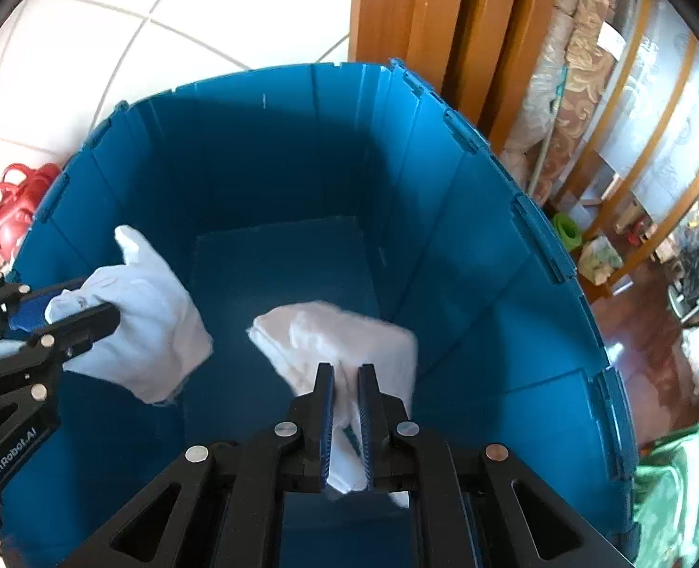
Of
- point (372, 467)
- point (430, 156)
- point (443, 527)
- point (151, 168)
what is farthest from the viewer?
point (151, 168)

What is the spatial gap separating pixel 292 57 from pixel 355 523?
849 millimetres

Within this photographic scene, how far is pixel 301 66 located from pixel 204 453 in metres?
0.42

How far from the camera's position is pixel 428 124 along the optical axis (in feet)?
0.80

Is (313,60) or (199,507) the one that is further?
(313,60)

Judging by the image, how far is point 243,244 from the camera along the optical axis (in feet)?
1.58

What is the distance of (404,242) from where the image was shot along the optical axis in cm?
33.2

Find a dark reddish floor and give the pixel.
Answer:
(641, 313)

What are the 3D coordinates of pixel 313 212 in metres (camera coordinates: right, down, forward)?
(-0.064, -0.127, 0.503)

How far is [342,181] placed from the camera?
461 mm

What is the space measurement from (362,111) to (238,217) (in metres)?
0.28

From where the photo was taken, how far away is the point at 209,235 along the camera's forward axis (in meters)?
0.49

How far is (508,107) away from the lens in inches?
23.40

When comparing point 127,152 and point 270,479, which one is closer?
point 270,479

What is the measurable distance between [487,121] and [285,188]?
0.60m

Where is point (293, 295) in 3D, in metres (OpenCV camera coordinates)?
(-0.085, 0.018, 0.434)

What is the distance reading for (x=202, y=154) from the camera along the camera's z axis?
0.36 metres

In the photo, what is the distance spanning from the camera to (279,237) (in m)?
0.49
